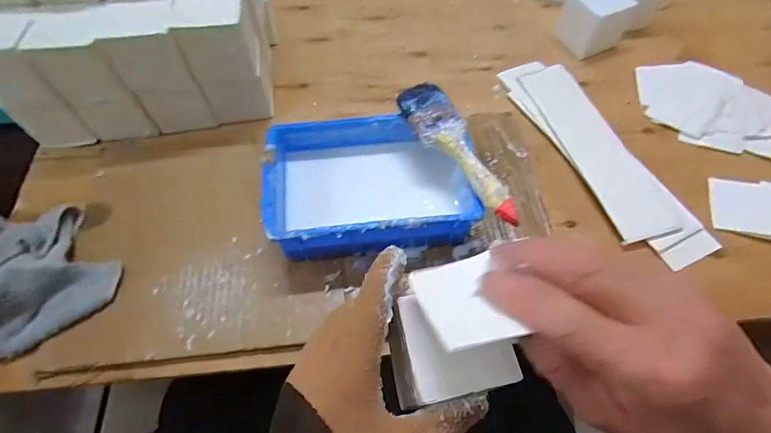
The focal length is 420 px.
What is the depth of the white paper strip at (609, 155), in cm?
49.1
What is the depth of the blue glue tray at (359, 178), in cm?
43.1
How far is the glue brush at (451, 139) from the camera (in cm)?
40.2
